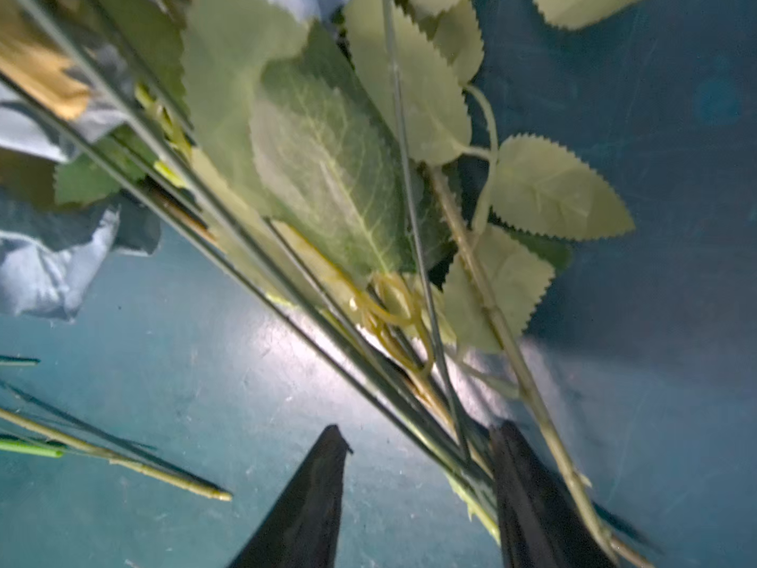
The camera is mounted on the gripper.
**The distance from the gripper fingertips to the thin stem @ (420, 248) is what?**
Distance is 2.0 inches.

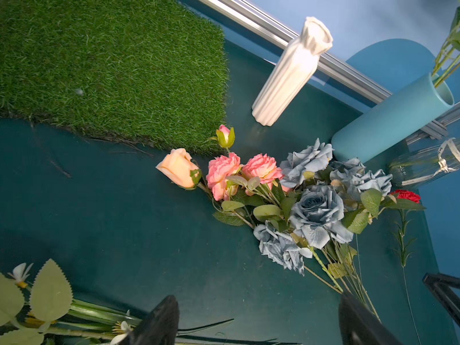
**The distance from the gripper fingertips to the blue vase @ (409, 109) is what?**
Distance is 15.8 inches.

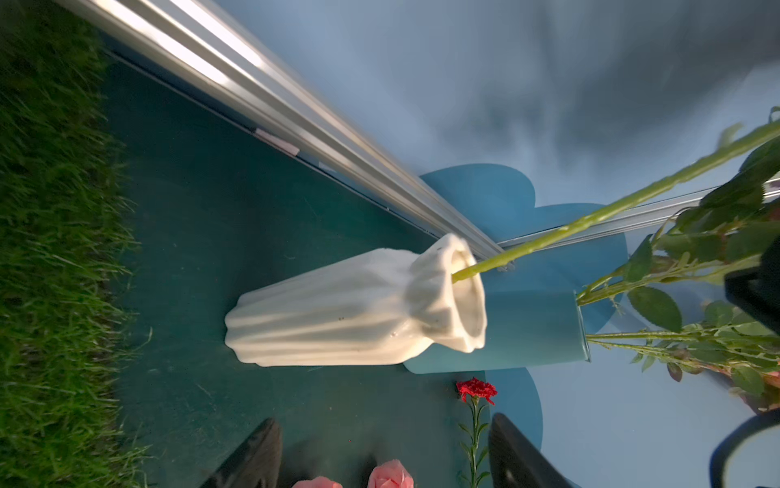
**The distance from the gripper fingertips to the vase @ (364, 310) is what?**
Distance is 1.7 inches.

